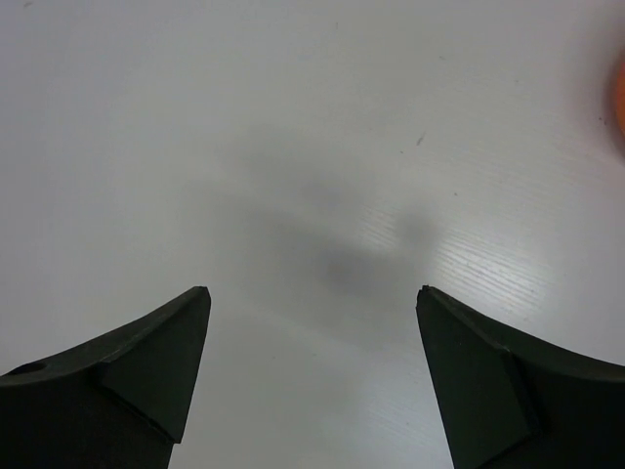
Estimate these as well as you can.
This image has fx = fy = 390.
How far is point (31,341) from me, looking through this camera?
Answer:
43.7 centimetres.
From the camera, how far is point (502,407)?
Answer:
8.1 centimetres.
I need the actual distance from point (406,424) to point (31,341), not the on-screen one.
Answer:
42.4 centimetres.
